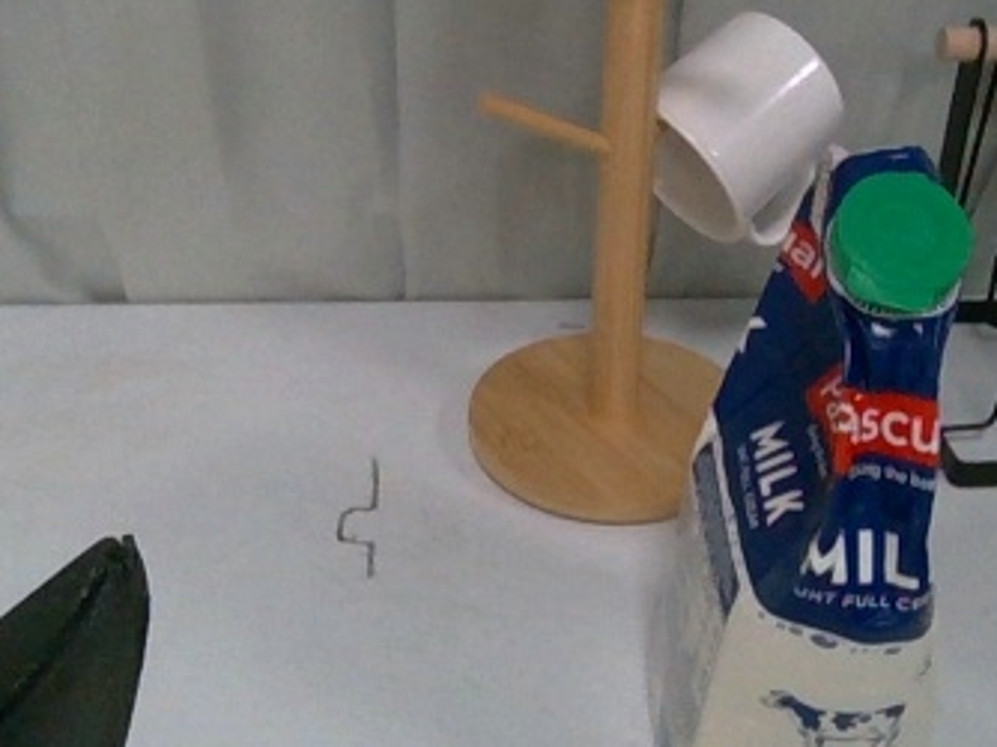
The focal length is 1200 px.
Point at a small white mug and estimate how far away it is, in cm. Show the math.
Location: (747, 103)
Endpoints: (689, 223), (787, 28)
Size in the image = √((787 − 689)² + (223 − 28)²) = 218 px
True size ≈ 8.7 cm
Distance = focal length × true size / size in the image = 1200 × 8.7 / 218 = 47.9 cm
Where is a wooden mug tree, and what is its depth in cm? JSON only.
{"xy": [586, 416], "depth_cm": 51.6}
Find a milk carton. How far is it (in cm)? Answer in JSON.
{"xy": [792, 676], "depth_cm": 29.4}
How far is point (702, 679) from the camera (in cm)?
32.4
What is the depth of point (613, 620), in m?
0.43
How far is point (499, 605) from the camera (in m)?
0.44
